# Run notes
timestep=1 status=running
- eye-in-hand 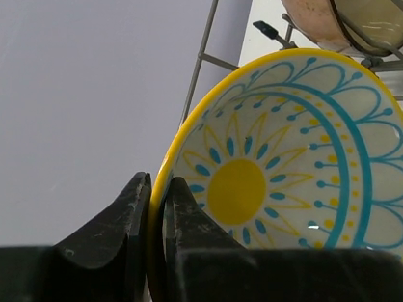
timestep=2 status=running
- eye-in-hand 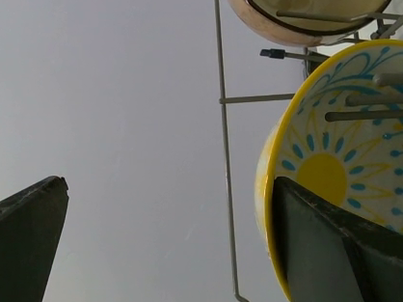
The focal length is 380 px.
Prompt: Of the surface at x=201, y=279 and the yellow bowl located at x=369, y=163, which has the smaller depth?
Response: The yellow bowl located at x=369, y=163

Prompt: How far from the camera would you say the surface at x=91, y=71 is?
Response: 0.631 m

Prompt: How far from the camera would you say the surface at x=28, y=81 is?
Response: 0.631 m

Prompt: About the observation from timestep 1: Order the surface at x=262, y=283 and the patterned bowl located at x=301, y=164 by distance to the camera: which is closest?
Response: The surface at x=262, y=283

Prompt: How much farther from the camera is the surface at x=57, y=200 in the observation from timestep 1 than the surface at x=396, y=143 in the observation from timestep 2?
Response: 0.279 m

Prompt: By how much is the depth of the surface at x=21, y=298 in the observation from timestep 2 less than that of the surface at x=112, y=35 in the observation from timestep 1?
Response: 0.389 m

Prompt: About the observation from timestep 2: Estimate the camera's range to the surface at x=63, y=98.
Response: 0.624 m

